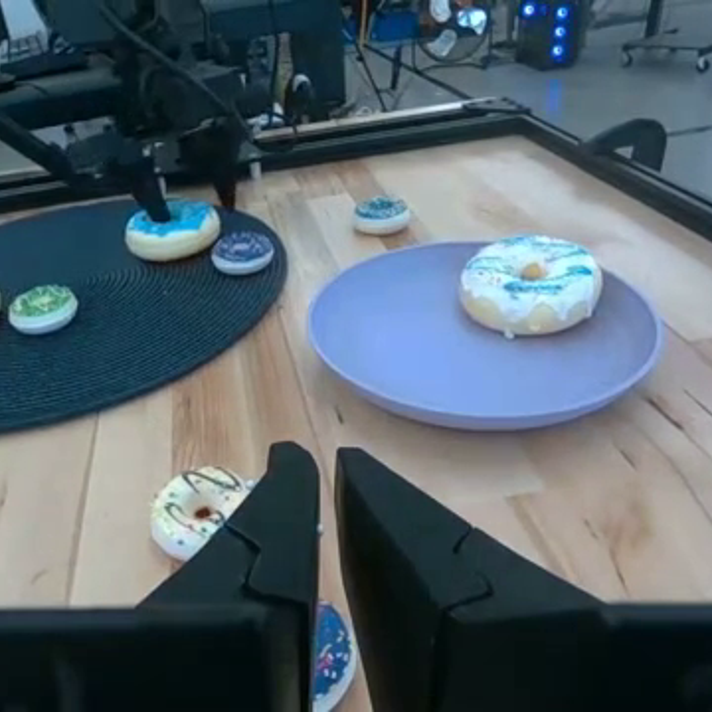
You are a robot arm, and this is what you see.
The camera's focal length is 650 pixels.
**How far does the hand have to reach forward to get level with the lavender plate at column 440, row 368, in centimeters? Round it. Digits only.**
25

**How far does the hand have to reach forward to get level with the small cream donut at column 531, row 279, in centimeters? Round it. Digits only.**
28

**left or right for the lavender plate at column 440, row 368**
right

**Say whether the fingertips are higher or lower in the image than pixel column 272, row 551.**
higher

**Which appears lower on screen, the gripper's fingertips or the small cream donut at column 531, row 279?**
the gripper's fingertips

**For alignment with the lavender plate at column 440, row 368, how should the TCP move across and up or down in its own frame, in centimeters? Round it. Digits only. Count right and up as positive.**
[+9, -8]

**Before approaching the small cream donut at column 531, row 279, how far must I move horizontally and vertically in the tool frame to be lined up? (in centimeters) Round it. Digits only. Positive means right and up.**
[+15, -3]

